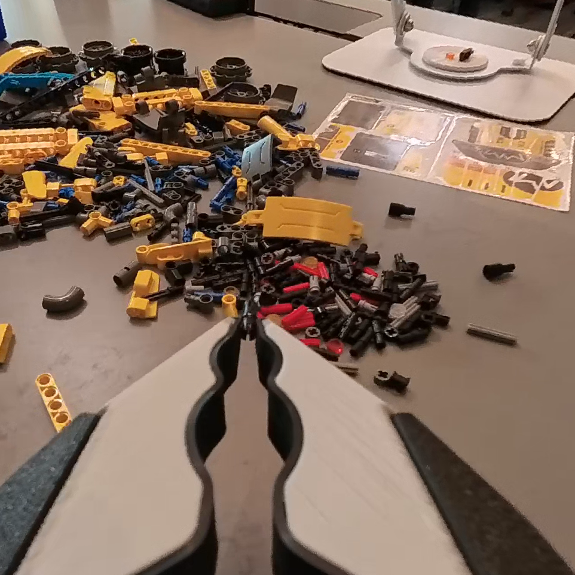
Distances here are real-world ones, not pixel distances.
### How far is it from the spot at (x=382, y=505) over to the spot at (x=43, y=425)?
17.1 centimetres

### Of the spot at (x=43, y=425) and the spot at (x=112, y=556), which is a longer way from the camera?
The spot at (x=43, y=425)

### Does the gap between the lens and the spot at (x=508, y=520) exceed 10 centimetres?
No

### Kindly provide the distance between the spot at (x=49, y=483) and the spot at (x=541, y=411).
21.1 centimetres

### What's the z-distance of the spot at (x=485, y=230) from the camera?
32.7 centimetres

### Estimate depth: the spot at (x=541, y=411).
21.7 centimetres

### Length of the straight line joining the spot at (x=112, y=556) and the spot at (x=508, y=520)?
6.0 centimetres

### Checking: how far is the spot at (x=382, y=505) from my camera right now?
7.3 centimetres

